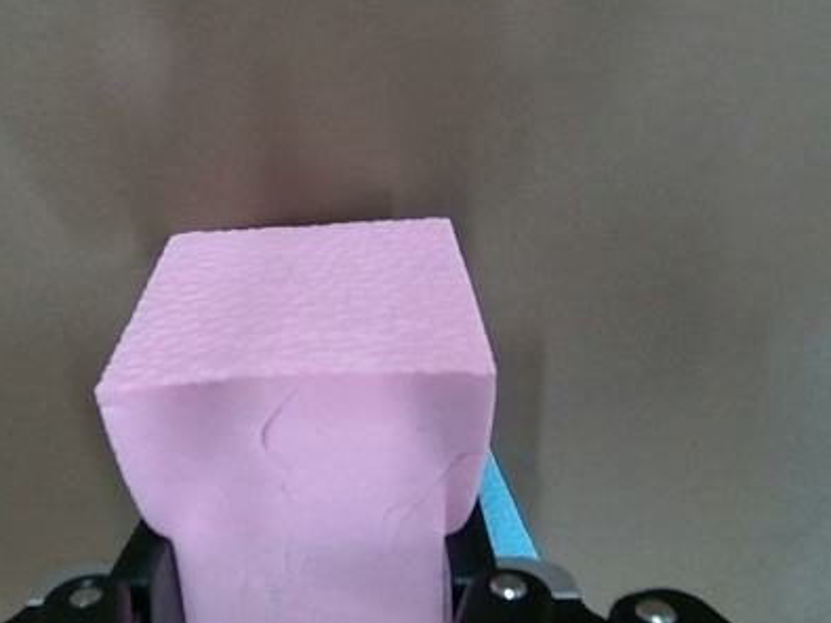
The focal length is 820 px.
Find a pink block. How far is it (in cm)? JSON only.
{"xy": [297, 386], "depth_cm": 11.7}
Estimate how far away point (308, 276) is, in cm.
14.5
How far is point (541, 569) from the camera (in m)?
0.13
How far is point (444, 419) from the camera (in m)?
0.12
